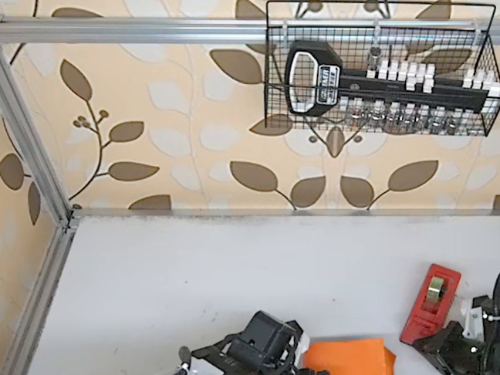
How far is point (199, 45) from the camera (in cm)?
97.3
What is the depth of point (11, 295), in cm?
105.5
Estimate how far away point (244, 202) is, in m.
1.238
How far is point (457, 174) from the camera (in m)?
1.189
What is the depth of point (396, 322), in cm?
105.3
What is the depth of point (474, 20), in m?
0.927
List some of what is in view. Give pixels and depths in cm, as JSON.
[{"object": "socket set black rail", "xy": [316, 83], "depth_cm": 85.8}]
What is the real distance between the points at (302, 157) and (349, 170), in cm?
10.6
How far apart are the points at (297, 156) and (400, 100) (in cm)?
31.8
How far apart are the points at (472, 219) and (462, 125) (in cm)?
36.3
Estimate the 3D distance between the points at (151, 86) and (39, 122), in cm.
24.5
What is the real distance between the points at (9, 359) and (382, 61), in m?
0.848
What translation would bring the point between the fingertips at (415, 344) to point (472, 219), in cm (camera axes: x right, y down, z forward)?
17.0, -23.8, 23.1
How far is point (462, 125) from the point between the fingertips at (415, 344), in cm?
37.3
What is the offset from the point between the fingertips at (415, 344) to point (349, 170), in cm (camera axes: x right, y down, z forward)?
-9.7, -33.6, 19.1
